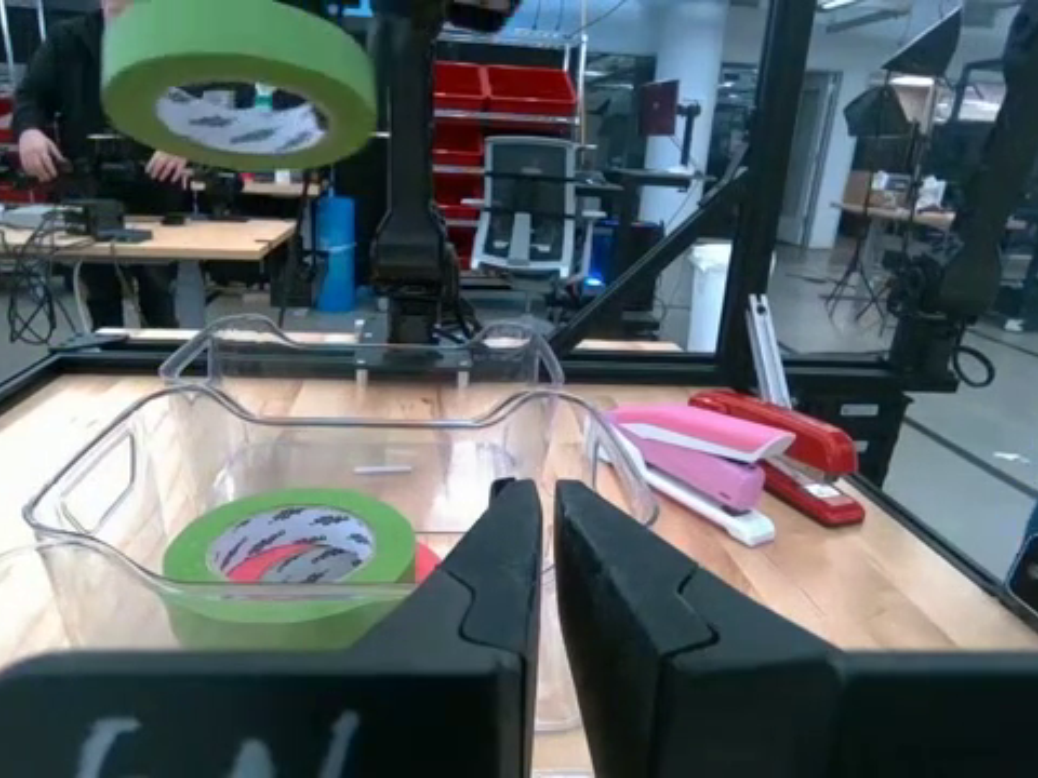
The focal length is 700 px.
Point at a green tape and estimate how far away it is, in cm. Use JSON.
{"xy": [338, 519], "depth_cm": 37.8}
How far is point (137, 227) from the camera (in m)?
2.22
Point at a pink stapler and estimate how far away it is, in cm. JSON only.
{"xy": [703, 446], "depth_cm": 49.2}
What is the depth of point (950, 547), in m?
0.47
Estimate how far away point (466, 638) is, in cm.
6.1
